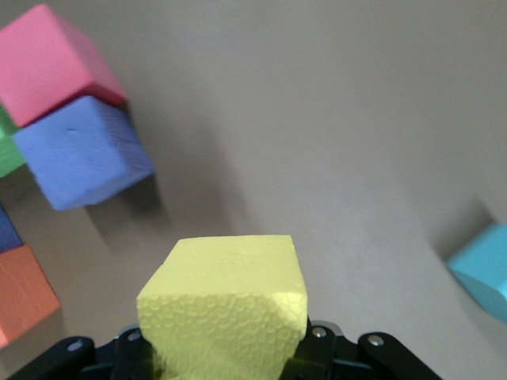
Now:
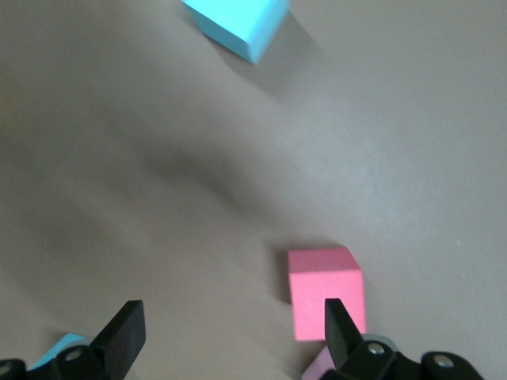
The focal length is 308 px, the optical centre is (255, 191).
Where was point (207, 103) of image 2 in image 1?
[426, 334]
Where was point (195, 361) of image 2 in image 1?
out of view
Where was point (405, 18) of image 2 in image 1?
out of view
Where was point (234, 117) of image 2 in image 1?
[447, 355]
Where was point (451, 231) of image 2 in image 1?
out of view
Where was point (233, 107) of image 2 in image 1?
[450, 345]
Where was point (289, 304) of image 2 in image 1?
out of view
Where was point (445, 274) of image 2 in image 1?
out of view
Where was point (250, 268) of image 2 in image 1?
out of view
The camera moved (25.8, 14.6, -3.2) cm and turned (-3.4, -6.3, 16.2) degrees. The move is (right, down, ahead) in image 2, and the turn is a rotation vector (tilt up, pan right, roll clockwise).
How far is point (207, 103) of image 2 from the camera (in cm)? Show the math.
Same point in image 1: (426, 334)
Lens distortion: small
Corrected for the turn = (426, 334) rotated by (3.4, 6.3, -16.2) degrees = (502, 262)
Shift in x = 502 - 207 = 295 px
Pixels from centre = 502 - 255 = 247 px
Depth = (focal length × move right - pixels from centre × move ahead) / shift = (308 × 25.8 - 247 × (-3.2)) / 295 = (7946.4 - (-790.4)) / 295 = 8736.8 / 295 = 29.6 cm
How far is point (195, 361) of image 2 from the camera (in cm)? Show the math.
Same point in image 1: out of view, so can't triangulate
Depth by eye ≈ 33.0 cm
